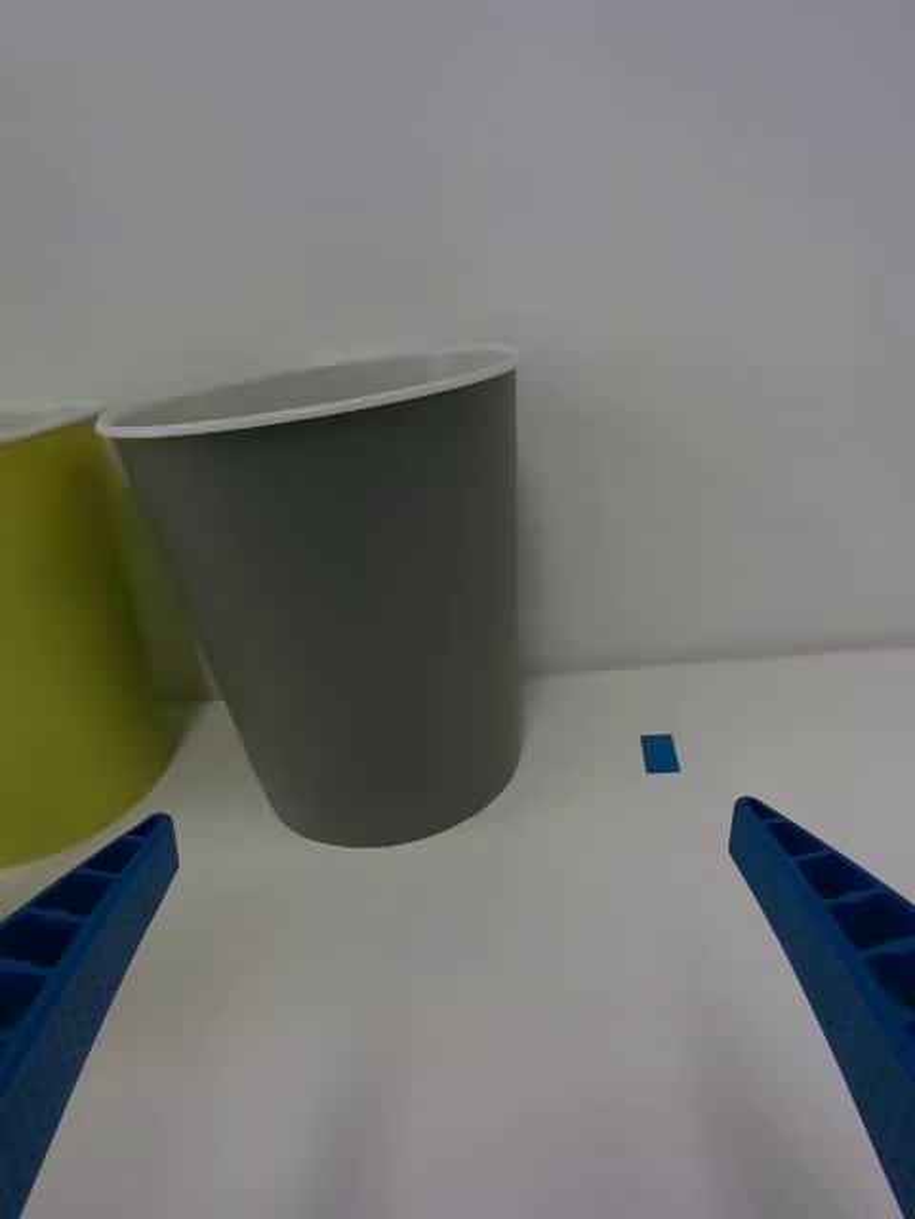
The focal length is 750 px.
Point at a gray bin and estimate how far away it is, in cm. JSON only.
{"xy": [361, 616], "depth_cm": 33.7}
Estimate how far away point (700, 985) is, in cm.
30.0
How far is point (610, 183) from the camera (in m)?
0.416
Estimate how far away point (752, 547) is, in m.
0.504
